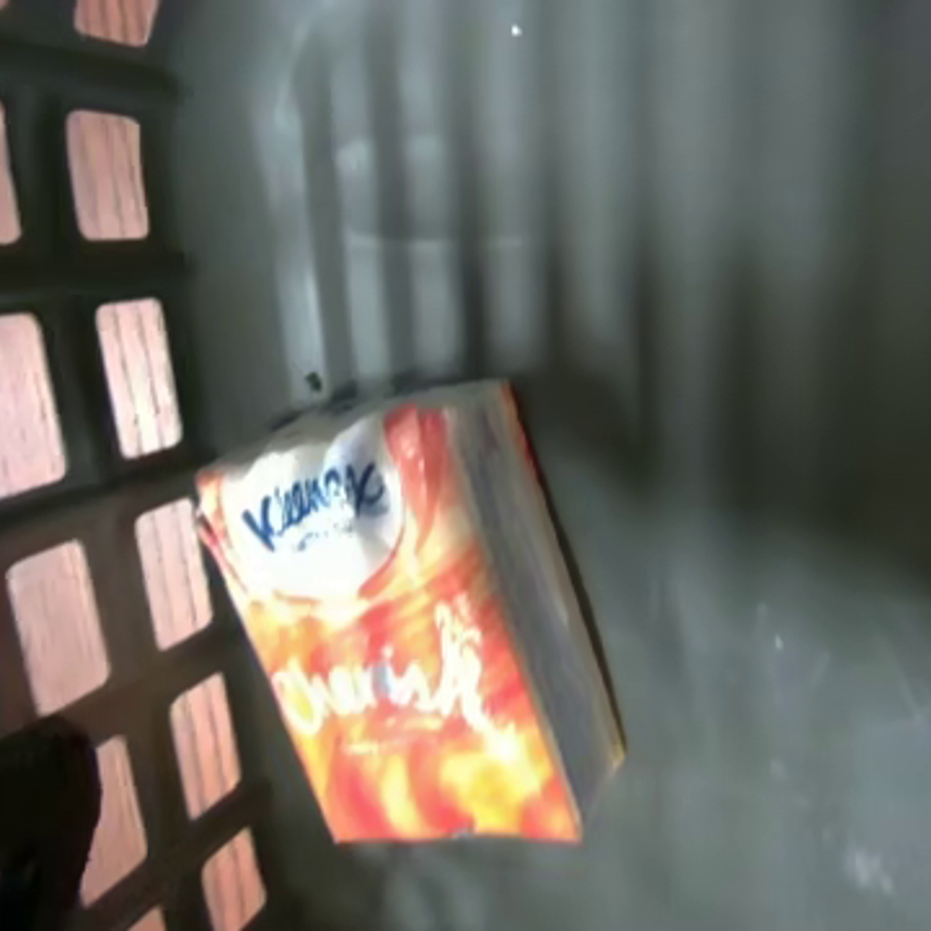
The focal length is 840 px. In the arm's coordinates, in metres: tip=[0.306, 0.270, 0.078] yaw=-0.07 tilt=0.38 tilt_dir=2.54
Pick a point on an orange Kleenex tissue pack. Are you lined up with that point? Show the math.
Orange Kleenex tissue pack: at (417, 621)
Where the gripper would land: (629, 574)
Offset right in the image ≈ -0.025 m
Offset up in the image ≈ 0.001 m
Image right, in the arm's axes = (cos(yaw), sin(yaw)) = (cos(-0.07), sin(-0.07)) = (0.998, -0.070)
Image up, in the arm's axes = (-sin(yaw), cos(yaw)) = (0.070, 0.998)
Move = offset right × image right + offset up × image up = -0.025 × (0.998, -0.070) + 0.001 × (0.070, 0.998) = (-0.025, 0.003) m
Target = tip + move = (0.306, 0.270) + (-0.025, 0.003) = (0.281, 0.273) m
Distance to move = √((-0.025)² + 0.003²) = 0.025 m
Lined up (within 0.02 m)? 0.025 ≥ 0.02, so no
